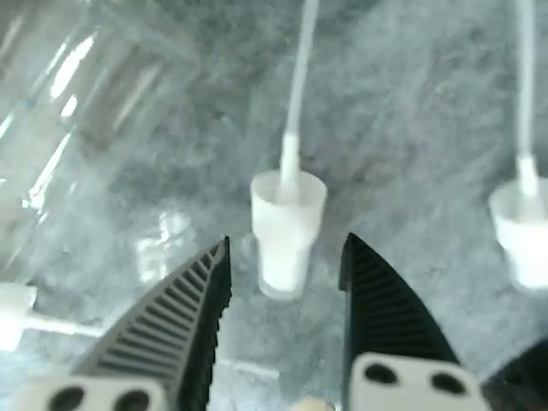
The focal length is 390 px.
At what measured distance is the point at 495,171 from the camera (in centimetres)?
13.5

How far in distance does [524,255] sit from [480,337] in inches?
2.14

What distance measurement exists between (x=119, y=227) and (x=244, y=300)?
0.060 meters

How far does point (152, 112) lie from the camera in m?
0.121

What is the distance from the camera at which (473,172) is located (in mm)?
135

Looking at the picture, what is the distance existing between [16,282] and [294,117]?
131 mm

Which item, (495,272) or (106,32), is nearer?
(106,32)

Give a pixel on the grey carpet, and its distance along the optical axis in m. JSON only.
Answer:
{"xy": [428, 103], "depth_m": 0.121}

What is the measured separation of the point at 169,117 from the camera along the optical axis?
4.78 inches

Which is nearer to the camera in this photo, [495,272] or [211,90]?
[211,90]

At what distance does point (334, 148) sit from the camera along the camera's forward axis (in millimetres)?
128

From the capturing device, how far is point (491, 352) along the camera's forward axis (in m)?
0.186

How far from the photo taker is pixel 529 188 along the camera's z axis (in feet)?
0.429

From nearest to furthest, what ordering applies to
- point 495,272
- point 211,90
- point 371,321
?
point 371,321, point 211,90, point 495,272

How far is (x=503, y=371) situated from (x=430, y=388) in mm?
157

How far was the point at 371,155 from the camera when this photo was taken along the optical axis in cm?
13.0

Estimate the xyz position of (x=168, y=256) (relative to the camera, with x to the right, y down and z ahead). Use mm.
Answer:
(-41, 19, 153)

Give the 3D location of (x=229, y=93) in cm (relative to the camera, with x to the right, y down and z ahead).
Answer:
(-1.3, -3.5, 11.8)
